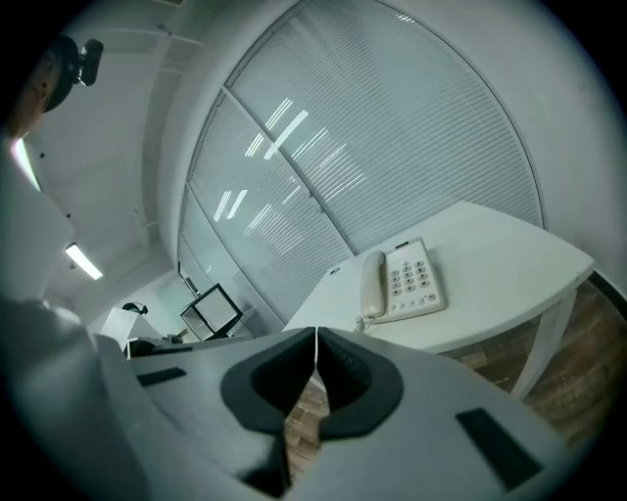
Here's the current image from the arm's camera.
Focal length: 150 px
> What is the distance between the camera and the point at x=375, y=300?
27.9 cm
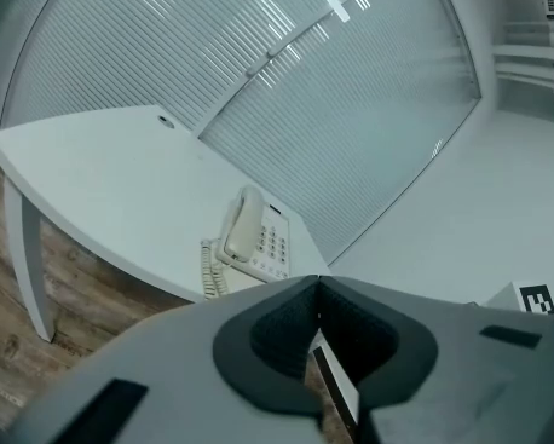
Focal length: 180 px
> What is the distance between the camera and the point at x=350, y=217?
103.6 cm
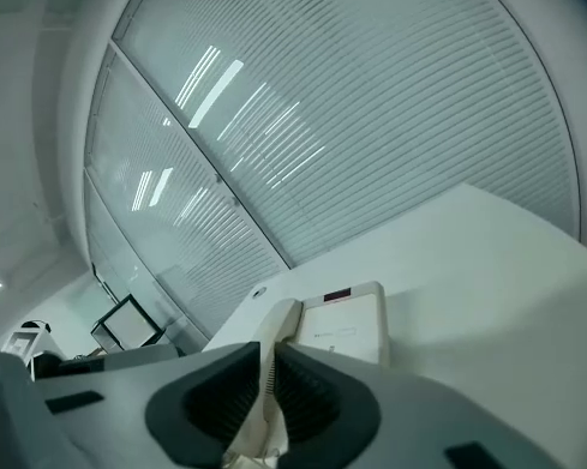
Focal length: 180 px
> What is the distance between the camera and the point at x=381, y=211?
50.7 cm
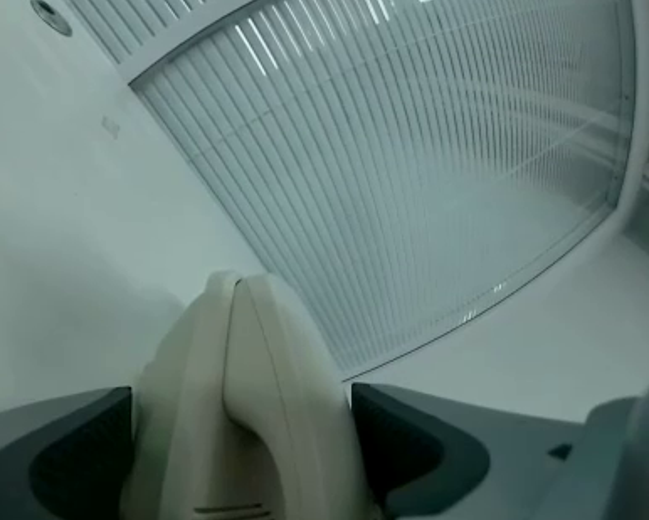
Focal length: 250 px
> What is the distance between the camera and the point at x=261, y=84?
35.1 cm
